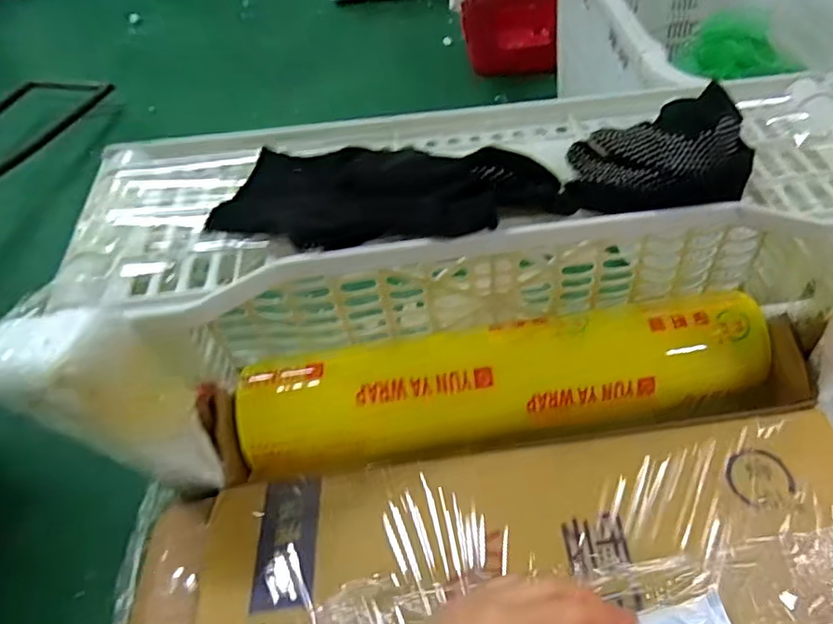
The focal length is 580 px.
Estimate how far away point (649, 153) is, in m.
0.326
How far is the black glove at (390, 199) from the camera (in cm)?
33.6
